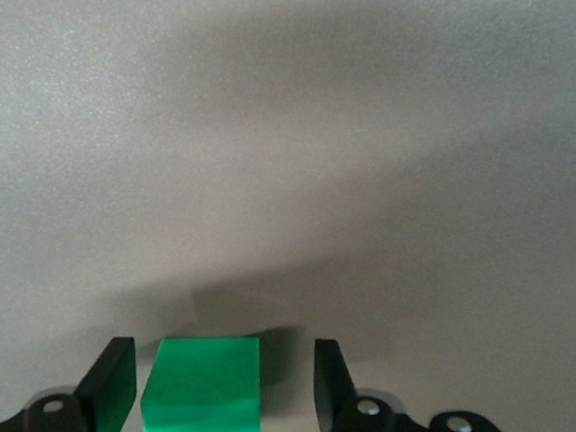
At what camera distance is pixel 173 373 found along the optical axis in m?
0.143

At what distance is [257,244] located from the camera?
0.524 feet

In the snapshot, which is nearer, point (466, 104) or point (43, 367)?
point (466, 104)

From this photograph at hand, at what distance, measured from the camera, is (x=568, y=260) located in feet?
0.542

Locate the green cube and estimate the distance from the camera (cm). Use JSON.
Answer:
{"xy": [202, 411], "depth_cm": 12.9}

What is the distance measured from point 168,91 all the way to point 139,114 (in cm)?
1.2

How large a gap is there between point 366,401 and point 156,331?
0.271ft

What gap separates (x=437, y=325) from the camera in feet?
0.559

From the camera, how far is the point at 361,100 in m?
0.148

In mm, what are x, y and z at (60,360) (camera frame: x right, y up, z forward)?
(-83, -53, 169)

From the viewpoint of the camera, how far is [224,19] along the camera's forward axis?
140 mm

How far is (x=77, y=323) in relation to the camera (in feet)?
0.542

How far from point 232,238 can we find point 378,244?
0.049 meters

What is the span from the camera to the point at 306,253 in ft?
0.529

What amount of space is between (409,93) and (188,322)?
0.348 feet

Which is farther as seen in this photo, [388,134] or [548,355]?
[548,355]

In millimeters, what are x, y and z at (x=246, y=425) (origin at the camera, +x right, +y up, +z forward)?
(-12, -58, 132)
